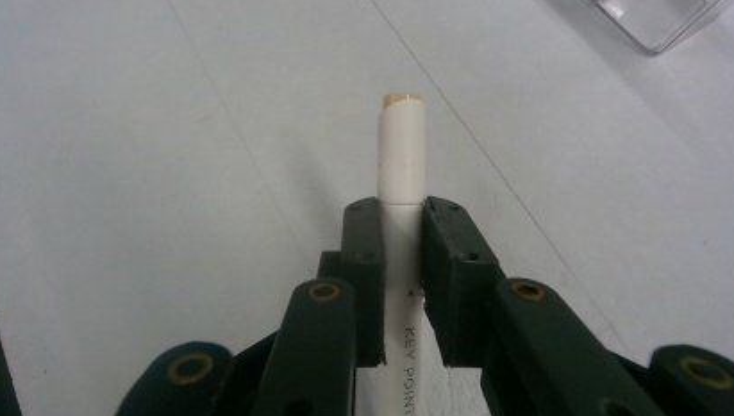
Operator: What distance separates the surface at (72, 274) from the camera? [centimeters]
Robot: 14.8 centimeters
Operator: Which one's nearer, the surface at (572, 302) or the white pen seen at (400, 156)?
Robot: The white pen seen at (400, 156)
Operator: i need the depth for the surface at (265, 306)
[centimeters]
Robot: 14.8 centimeters
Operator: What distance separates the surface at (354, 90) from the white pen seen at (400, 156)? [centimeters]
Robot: 10.4 centimeters
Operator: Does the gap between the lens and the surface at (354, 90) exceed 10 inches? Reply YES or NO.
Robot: NO
